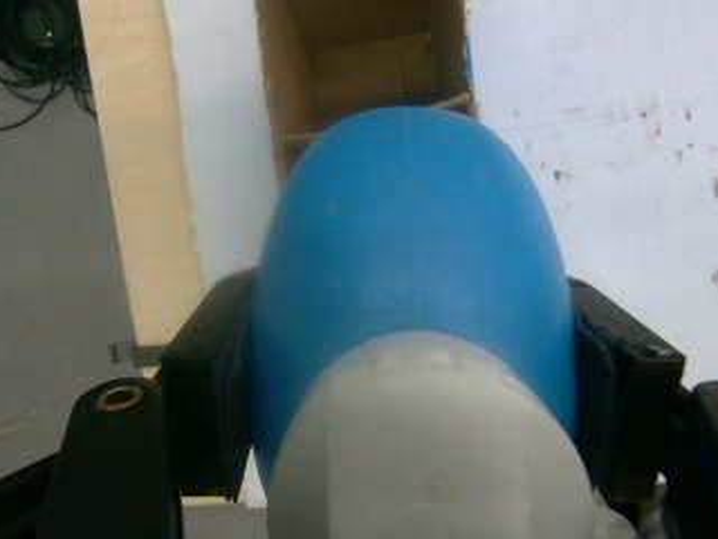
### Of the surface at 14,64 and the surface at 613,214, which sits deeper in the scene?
the surface at 14,64

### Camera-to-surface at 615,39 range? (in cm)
37.2 cm

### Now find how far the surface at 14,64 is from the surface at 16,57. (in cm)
1.7 cm

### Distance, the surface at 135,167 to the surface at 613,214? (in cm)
41.2 cm

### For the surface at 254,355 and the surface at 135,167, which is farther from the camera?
the surface at 135,167

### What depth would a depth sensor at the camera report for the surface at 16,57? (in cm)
112.9 cm

